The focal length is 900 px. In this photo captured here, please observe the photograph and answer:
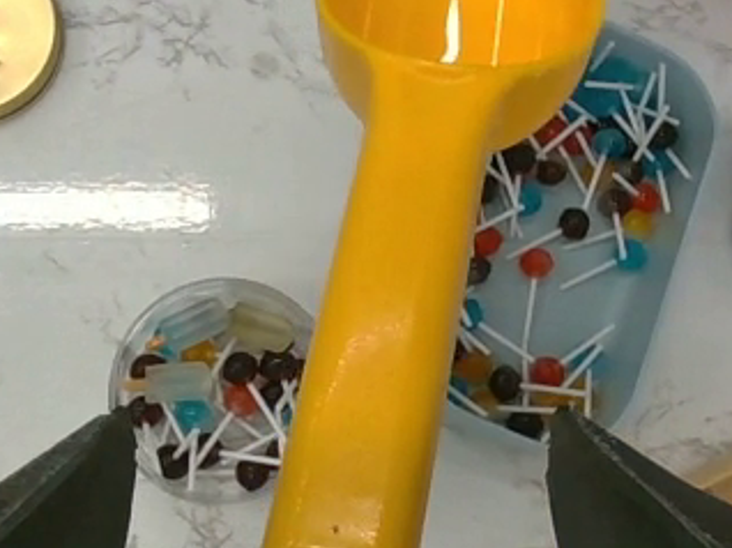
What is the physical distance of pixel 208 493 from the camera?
366 millimetres

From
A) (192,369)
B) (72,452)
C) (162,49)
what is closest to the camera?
(72,452)

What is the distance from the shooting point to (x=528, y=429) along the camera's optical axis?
38.6 centimetres

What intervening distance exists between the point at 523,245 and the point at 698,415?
0.115 m

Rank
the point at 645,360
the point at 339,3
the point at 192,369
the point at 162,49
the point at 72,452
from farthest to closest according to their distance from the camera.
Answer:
the point at 162,49
the point at 645,360
the point at 192,369
the point at 339,3
the point at 72,452

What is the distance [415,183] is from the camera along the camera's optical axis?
15.9 cm

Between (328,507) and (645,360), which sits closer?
(328,507)

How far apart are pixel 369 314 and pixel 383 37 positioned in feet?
0.293

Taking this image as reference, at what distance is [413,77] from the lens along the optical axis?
170mm

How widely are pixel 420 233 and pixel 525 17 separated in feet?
0.287

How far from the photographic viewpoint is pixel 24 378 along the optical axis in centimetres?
36.5

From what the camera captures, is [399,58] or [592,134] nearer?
[399,58]

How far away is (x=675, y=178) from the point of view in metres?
0.419

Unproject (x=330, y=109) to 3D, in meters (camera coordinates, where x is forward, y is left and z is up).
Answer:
(0.417, 0.017, 0.075)

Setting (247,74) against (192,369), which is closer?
(192,369)

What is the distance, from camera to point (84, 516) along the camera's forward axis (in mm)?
123

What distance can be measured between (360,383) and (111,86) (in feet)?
0.976

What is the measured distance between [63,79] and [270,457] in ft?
0.616

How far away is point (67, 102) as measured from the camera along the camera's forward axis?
39.5 cm

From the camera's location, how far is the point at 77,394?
36.8 centimetres

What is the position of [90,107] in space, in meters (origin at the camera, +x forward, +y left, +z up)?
(0.396, 0.120, 0.073)

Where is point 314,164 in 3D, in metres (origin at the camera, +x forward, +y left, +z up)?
(0.410, 0.024, 0.049)

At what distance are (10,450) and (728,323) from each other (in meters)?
0.329
